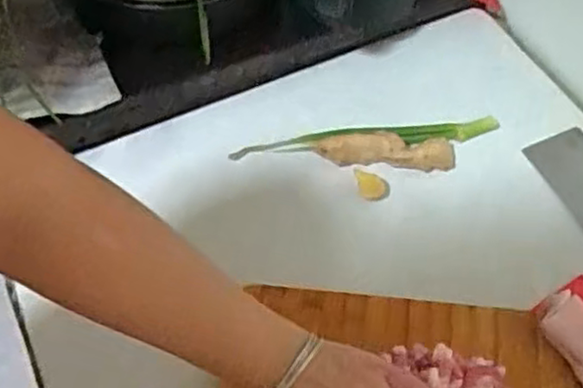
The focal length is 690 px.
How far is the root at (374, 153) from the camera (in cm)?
71.3
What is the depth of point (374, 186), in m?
0.689
